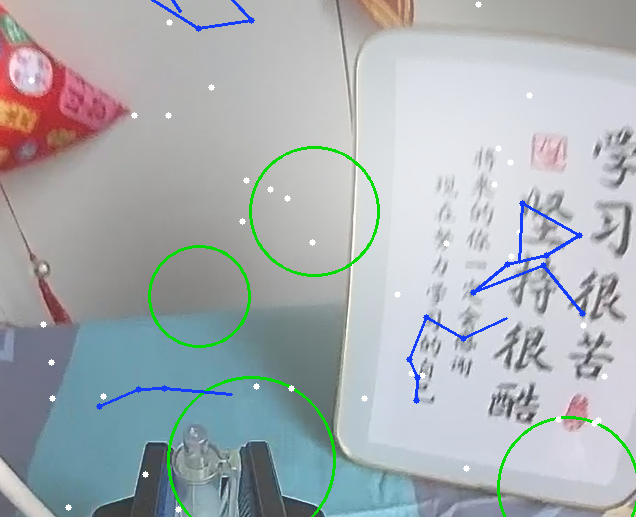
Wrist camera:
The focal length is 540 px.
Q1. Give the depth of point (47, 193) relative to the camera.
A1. 576 mm.

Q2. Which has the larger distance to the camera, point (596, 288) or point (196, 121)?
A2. Point (196, 121).

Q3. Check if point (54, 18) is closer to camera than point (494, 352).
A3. No.

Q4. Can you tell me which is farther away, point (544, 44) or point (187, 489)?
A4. Point (544, 44).

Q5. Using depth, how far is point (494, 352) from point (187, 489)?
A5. 200 mm.

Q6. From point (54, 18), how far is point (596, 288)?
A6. 511 mm.

